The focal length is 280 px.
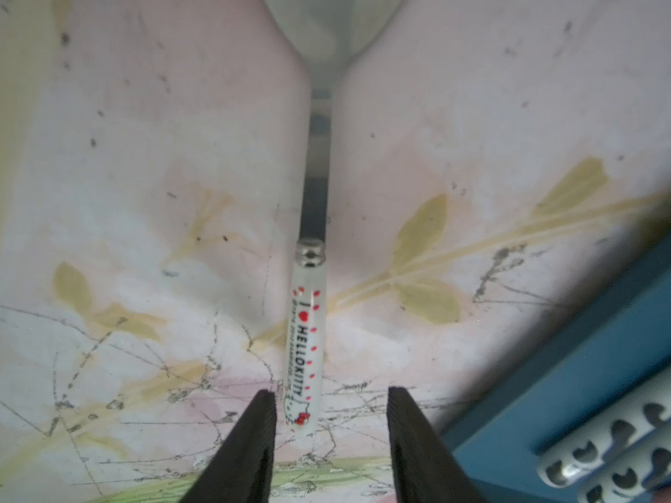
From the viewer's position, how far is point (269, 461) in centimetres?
8.9

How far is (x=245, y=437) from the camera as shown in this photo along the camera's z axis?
7.3 cm

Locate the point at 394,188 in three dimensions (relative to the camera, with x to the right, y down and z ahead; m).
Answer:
(0.017, -0.017, 0.081)

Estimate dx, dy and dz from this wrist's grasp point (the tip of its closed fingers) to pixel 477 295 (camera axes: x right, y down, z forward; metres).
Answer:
(0.051, -0.034, 0.005)

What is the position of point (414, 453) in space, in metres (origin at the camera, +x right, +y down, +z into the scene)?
(0.019, 0.046, 0.070)

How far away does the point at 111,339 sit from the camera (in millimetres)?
104

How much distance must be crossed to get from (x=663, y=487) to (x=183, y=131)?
295 mm

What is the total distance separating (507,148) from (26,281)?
152 millimetres

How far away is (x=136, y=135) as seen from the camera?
2.78 inches

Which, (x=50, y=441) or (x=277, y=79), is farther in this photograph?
(x=50, y=441)

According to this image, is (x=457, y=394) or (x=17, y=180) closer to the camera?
(x=17, y=180)

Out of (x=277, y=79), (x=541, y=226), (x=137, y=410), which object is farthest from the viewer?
(x=137, y=410)

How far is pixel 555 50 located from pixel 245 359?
13.0cm

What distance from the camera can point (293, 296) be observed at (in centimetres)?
8.6

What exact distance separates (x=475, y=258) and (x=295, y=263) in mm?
59

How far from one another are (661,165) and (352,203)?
3.49 inches

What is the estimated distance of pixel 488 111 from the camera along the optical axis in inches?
2.83

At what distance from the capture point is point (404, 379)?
4.82 inches

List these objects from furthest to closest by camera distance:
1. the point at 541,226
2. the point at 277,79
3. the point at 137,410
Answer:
the point at 137,410 > the point at 541,226 > the point at 277,79

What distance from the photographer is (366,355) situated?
114 mm

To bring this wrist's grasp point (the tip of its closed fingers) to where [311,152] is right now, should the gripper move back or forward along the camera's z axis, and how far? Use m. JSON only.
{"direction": "back", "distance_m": 0.024}

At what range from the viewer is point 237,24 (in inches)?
2.39

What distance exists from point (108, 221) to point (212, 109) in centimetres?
4.6

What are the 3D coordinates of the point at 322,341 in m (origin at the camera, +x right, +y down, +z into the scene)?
(-0.005, 0.028, 0.096)

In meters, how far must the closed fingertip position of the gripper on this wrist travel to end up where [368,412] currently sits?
0.046

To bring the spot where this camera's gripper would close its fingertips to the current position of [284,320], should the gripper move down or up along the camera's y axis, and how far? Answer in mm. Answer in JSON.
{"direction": "up", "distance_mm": 26}

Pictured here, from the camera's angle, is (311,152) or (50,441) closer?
(311,152)
